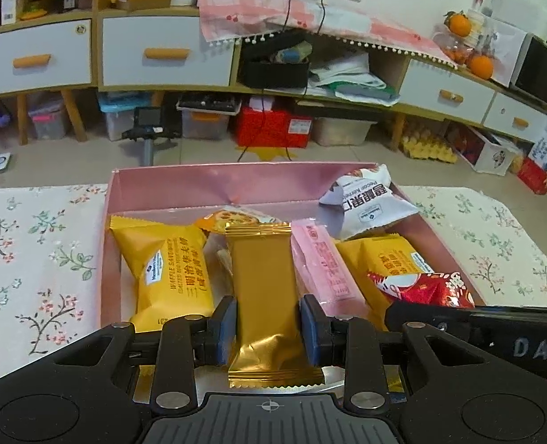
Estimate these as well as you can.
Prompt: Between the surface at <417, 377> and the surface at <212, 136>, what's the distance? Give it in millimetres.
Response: The straight-line distance between the surface at <417, 377> and the surface at <212, 136> is 1005 millimetres.

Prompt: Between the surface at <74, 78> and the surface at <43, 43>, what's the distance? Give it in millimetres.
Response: The straight-line distance between the surface at <74, 78> and the surface at <43, 43> is 146 millimetres.

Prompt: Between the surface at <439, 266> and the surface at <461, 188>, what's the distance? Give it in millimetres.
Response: The straight-line distance between the surface at <439, 266> and the surface at <461, 188> is 240 millimetres.

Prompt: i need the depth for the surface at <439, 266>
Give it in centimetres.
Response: The surface at <439, 266> has a depth from the camera of 24.3 centimetres.

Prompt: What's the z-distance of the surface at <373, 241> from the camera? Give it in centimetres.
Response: In this image, the depth of the surface at <373, 241> is roughly 24.2 centimetres.

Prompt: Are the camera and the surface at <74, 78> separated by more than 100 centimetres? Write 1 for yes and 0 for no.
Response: 0

